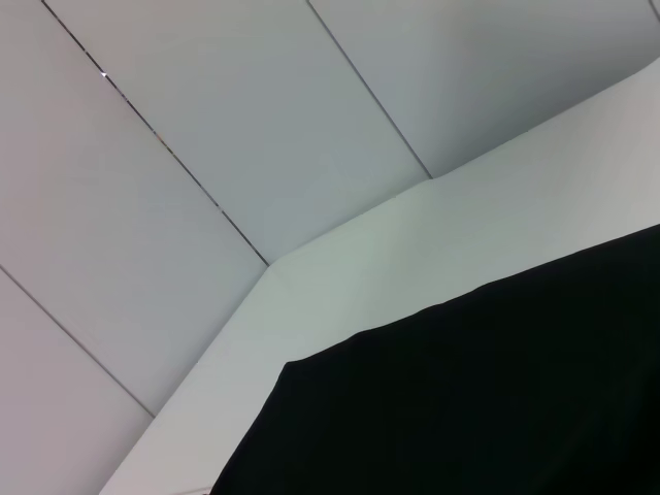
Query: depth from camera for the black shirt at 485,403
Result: roughly 18.6 inches
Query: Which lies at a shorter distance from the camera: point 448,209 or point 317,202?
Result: point 448,209
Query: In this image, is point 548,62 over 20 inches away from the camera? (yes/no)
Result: yes
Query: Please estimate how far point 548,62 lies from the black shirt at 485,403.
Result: roughly 22.2 inches
